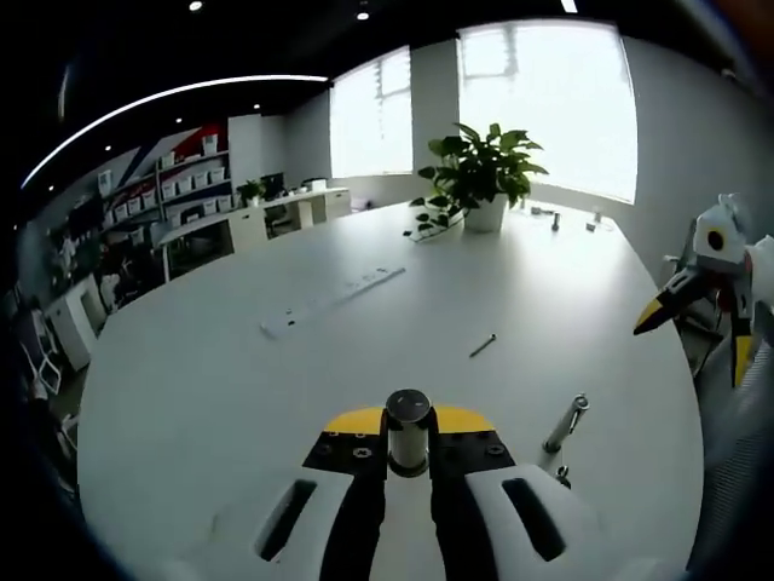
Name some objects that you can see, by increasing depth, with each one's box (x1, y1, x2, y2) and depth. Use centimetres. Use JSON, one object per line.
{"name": "green potted plant", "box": [410, 123, 548, 237], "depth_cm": 67.8}
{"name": "green potted plant", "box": [237, 180, 266, 207], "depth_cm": 251.8}
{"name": "white storage bin", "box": [202, 134, 218, 156], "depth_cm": 310.0}
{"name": "white storage bin", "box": [195, 172, 208, 189], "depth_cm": 323.4}
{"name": "white storage bin", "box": [216, 196, 233, 213], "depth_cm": 375.6}

